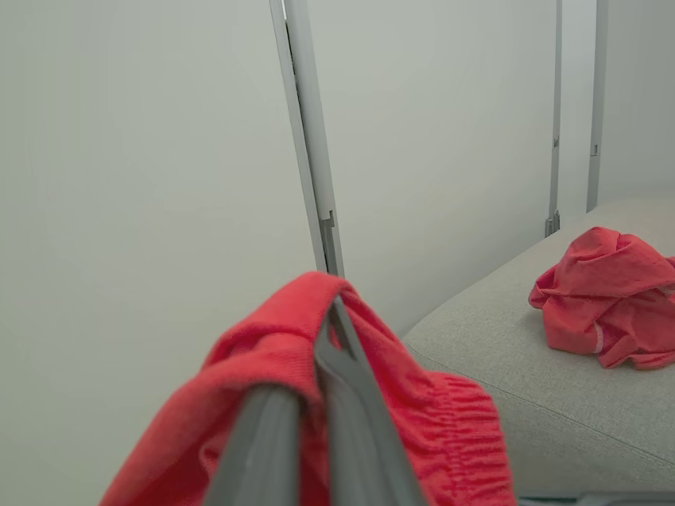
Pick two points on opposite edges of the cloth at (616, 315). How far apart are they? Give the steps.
True span ~ 14.5 cm
Opposite edges: (599, 362), (644, 242)
Span in pixels = sqrt((644 - 599)**2 + (362 - 242)**2) = 128 px
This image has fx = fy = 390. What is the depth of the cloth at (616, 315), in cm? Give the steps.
Distance = focal length * true span / span in pixels = 390 * 14.5 / 128 = 44.2 cm
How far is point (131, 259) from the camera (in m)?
0.552
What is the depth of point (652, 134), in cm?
123.4
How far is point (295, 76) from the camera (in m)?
0.697
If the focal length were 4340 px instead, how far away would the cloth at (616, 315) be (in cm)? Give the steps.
Distance = focal length * true span / span in pixels = 4340 * 14.5 / 128 = 491.6 cm
